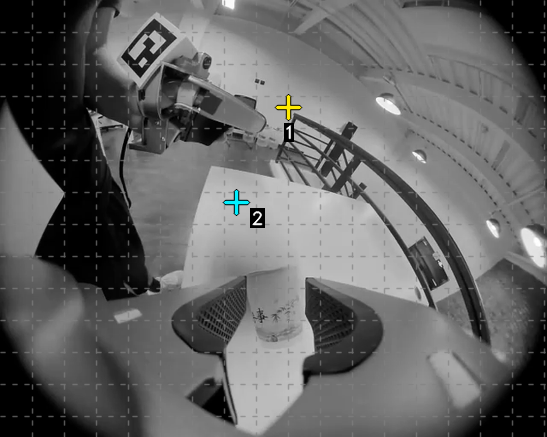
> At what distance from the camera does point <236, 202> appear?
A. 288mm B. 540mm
A
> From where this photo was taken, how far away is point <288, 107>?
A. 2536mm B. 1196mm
A
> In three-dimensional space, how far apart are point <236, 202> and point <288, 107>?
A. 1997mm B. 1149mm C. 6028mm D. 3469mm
D
